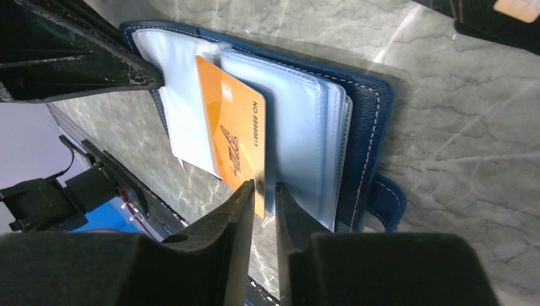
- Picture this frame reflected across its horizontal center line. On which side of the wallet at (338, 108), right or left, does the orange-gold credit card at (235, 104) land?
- left
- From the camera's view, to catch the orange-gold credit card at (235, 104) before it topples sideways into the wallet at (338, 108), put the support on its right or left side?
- right
